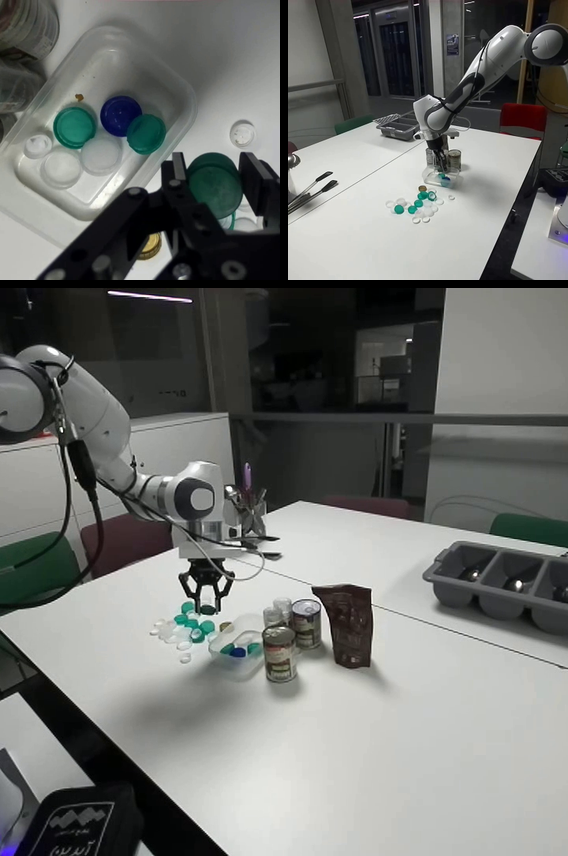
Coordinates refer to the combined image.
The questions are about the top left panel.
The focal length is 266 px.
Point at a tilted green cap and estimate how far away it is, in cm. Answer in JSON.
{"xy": [147, 134], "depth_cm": 26.1}
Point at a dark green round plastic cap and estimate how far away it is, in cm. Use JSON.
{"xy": [215, 191], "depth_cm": 15.5}
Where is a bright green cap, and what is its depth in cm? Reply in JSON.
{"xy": [74, 127], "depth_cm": 25.8}
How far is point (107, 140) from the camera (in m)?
0.27
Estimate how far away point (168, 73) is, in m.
0.27
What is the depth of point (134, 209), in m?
0.11
